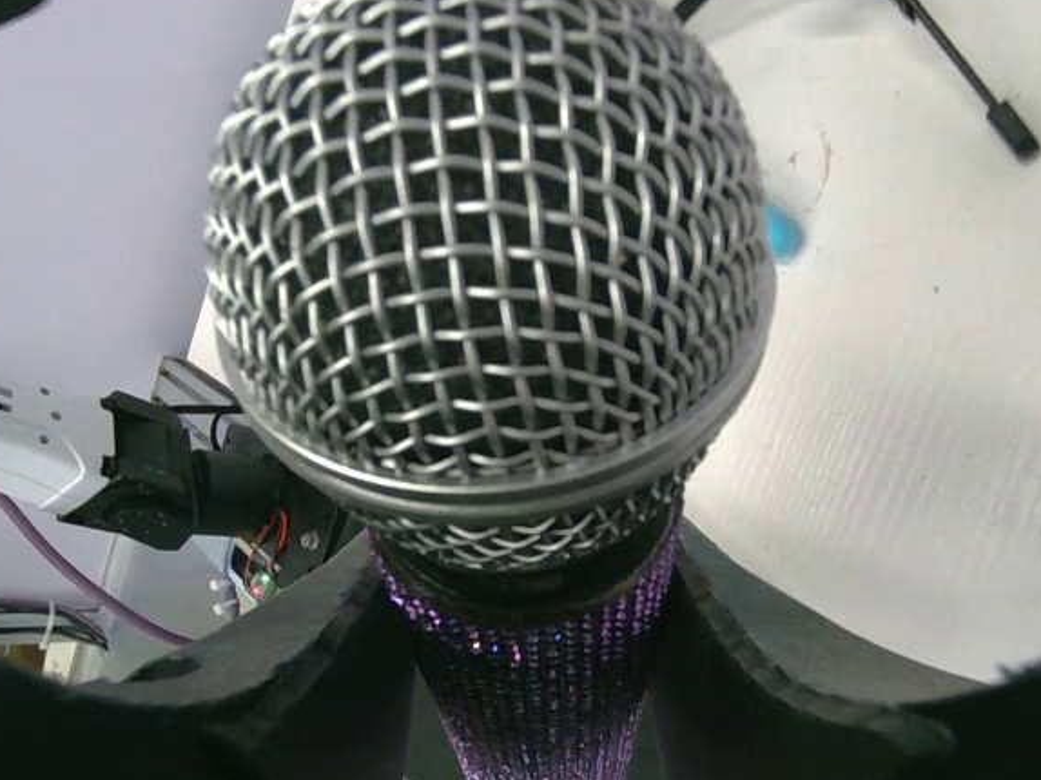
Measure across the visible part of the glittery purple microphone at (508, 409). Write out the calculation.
Real size ≈ 4.8 cm
Endpoints: (247, 409), (733, 409)
Size in the image = 733 - 247 = 486 px
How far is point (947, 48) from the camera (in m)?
0.30
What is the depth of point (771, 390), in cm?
32.7
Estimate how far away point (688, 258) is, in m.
0.07
